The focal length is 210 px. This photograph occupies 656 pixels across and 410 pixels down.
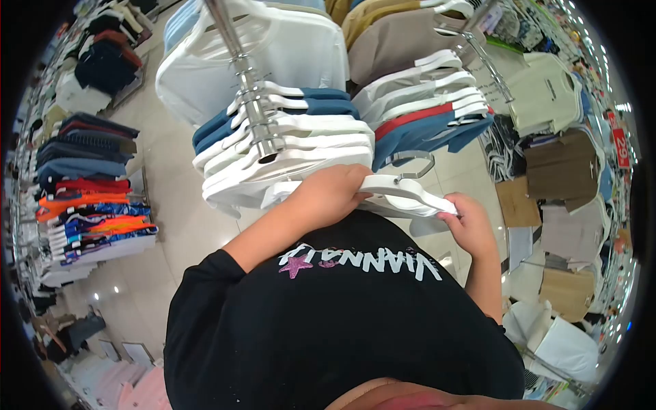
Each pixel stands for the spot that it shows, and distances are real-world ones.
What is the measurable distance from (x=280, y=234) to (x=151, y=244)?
1573mm

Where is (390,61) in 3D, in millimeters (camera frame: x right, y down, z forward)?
(197, -451, 495)

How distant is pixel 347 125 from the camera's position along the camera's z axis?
46.0 cm

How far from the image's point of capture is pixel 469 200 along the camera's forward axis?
0.311 metres

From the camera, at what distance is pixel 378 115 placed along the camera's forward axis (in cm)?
56.5

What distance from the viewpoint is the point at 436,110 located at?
45.8 centimetres

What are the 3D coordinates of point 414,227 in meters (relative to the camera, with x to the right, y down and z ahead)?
(0.278, 0.052, 0.613)

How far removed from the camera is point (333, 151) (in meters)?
0.454

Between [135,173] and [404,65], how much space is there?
93.16 inches

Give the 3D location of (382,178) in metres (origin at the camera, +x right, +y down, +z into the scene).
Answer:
(0.077, -0.044, 0.277)

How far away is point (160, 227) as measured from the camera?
152.4cm

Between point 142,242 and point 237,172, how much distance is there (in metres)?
1.381

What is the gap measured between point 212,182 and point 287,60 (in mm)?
356

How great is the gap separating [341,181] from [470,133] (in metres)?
0.731

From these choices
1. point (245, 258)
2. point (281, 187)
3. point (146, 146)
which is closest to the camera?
point (245, 258)

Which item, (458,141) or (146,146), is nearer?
(458,141)

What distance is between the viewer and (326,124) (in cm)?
43.0

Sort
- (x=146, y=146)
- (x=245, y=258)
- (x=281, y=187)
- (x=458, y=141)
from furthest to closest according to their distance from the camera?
(x=146, y=146) > (x=458, y=141) > (x=281, y=187) > (x=245, y=258)

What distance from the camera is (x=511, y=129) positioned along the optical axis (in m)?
1.332

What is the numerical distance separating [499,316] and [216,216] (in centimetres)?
174.6

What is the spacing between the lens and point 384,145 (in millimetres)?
583

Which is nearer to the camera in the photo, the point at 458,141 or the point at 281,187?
the point at 281,187
